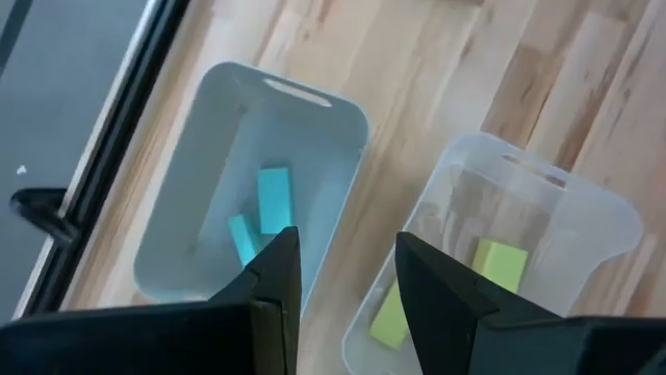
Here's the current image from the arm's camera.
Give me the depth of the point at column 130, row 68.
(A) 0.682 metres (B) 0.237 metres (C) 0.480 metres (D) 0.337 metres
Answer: (D)
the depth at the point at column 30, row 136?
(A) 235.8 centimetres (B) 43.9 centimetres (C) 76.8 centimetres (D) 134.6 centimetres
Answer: (D)
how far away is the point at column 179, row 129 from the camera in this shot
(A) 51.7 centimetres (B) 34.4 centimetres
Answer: (B)
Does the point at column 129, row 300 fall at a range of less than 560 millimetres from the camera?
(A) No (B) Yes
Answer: (B)
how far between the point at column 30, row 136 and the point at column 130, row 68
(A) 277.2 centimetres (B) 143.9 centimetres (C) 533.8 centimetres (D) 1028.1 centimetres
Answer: (B)
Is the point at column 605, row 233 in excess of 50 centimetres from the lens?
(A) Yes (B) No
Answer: (B)
